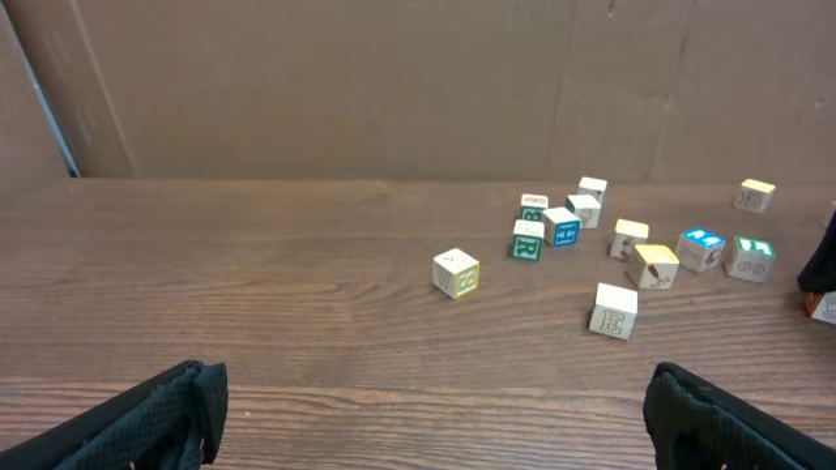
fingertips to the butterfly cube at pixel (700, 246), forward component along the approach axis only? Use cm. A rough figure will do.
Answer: 29
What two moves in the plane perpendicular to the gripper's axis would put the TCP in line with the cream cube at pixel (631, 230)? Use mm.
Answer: 217 to the right and 112 down
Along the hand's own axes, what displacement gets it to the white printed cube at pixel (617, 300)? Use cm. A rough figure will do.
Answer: 16 to the right, 12 down and 21 forward
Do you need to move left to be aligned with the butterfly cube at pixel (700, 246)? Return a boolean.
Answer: false
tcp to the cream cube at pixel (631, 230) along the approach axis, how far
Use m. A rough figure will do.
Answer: 0.32
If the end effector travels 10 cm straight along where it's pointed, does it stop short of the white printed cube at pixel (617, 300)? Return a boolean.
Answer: true
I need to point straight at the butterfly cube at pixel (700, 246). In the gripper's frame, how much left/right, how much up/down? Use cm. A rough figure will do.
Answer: 27 to the right and 12 down
